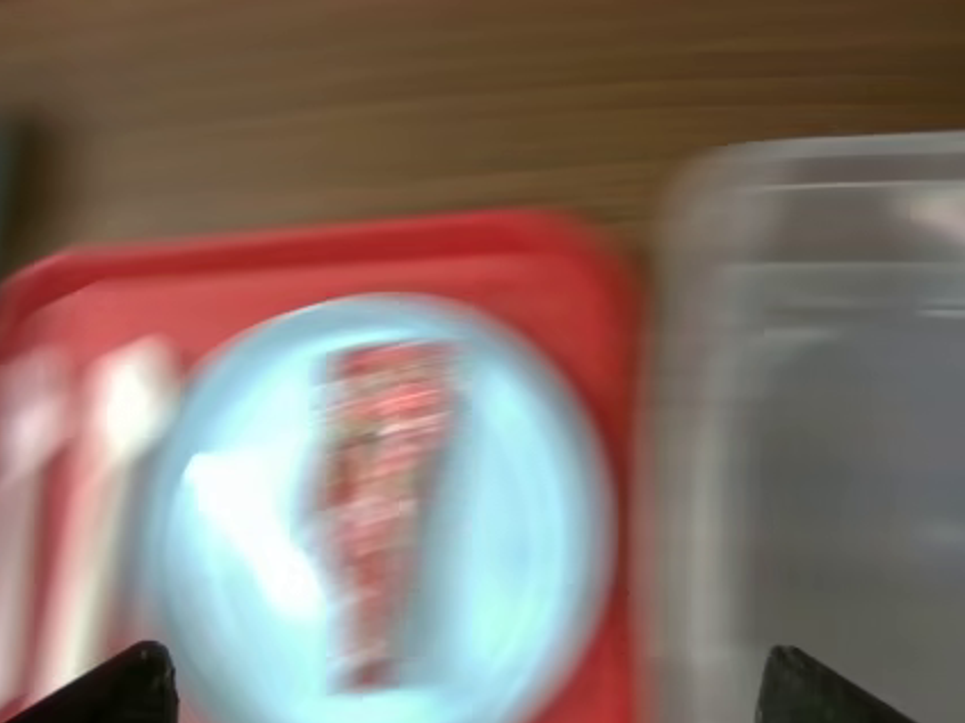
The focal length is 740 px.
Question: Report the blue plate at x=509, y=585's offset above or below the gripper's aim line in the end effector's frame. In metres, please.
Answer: The gripper should go 0.10 metres down.

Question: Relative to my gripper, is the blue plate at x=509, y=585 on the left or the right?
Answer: Easy: right.

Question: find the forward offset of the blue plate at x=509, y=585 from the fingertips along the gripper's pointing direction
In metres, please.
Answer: About 0.15 metres, forward only.

